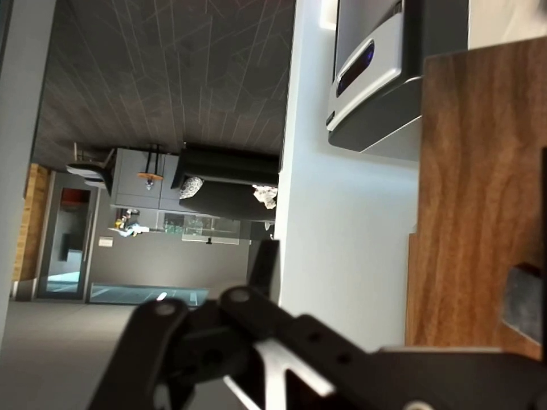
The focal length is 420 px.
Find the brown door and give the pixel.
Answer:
(485, 171)

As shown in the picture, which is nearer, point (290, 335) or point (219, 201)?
point (290, 335)

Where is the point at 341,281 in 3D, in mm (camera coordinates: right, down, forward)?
(159, 179, 963)

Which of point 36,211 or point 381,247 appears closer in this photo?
point 381,247

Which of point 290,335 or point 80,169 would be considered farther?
point 80,169

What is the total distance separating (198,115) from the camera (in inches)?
175.98

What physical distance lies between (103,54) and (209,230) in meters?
3.822

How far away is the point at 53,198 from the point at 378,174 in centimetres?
770.4

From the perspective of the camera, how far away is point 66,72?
149.18 inches

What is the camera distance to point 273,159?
549.8 cm

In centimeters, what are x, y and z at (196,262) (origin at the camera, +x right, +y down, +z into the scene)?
(-126.8, 95.3, 708.9)

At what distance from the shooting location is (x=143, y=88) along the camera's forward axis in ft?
12.945

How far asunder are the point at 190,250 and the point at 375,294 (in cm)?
637.1

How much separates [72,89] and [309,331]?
15.127ft

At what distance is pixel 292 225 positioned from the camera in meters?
0.961

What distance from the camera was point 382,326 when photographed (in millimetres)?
966

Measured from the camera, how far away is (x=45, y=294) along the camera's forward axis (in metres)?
7.343

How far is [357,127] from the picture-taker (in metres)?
0.745
